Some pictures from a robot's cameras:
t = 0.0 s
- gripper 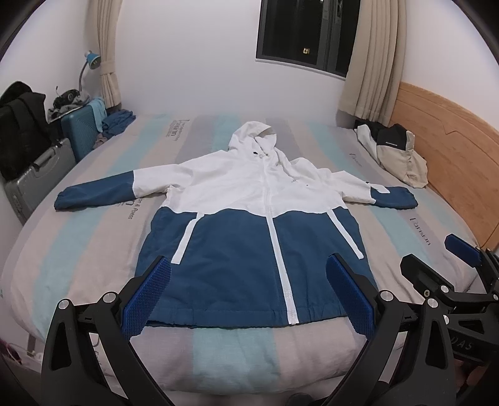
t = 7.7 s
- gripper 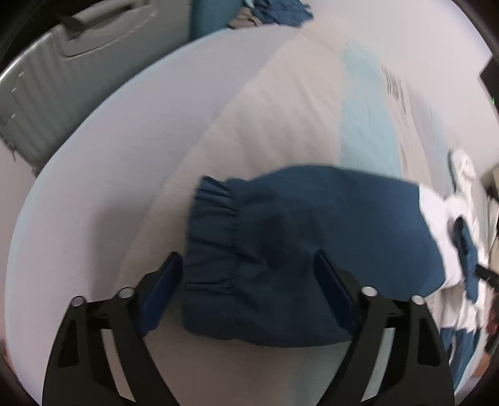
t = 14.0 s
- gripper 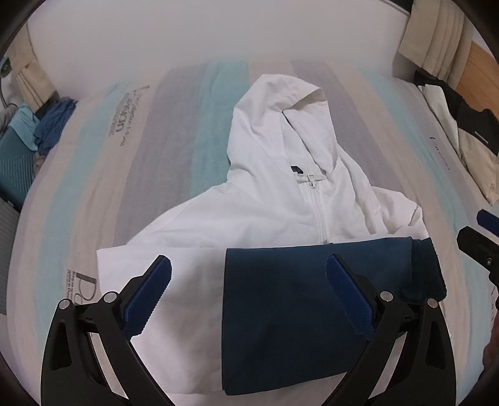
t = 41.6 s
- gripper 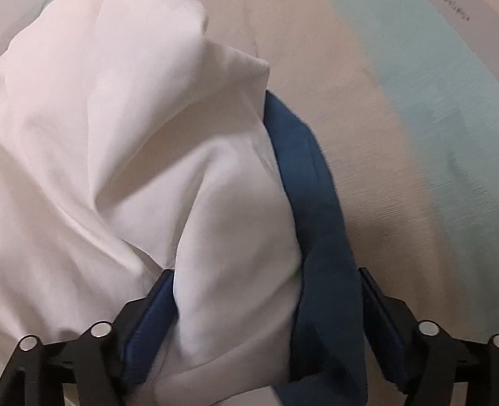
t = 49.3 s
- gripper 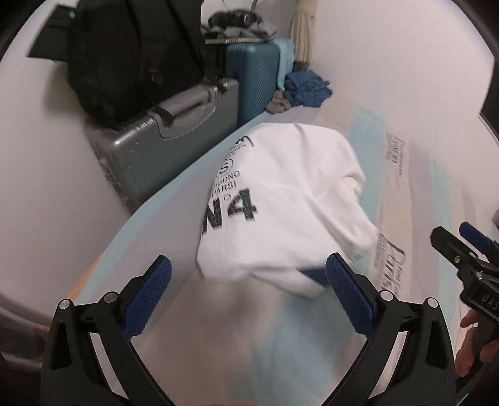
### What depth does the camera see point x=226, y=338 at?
Around 9.0 inches.

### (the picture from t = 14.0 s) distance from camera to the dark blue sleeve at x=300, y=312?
Looks like 6.9 inches.

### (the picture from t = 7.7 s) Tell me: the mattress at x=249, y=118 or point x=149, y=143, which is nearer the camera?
Closer: point x=149, y=143

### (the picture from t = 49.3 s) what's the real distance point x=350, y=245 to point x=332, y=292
Approximately 3.7 inches.

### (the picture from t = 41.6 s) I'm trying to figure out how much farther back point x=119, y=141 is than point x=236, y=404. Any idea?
1.1 inches farther.

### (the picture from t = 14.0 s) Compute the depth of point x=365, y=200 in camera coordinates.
About 11.1 inches from the camera.

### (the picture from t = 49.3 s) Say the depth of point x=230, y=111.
Estimated at 22.2 inches.

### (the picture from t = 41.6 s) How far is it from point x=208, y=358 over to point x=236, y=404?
Close to 0.7 inches.

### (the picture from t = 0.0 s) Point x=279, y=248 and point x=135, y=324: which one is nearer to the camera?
Point x=135, y=324 is closest.

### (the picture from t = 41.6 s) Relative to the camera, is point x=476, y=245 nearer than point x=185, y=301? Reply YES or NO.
NO

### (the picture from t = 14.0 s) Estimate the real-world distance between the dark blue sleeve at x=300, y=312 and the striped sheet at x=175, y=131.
They're about 16.6 inches apart.

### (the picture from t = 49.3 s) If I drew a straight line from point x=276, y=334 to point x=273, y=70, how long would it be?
roughly 31.8 inches

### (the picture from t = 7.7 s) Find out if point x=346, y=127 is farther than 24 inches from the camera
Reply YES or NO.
NO

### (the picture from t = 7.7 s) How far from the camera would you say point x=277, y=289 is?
About 4.8 inches.

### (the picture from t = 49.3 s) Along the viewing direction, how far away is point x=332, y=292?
Its depth is about 11.4 inches.

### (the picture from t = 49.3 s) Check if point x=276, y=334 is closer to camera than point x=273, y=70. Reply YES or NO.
YES

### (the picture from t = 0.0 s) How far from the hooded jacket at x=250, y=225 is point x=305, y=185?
It comes to 10.8 inches.

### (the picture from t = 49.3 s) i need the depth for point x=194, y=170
Approximately 18.7 inches.

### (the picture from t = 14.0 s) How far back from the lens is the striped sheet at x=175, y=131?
15.7 inches, roughly.

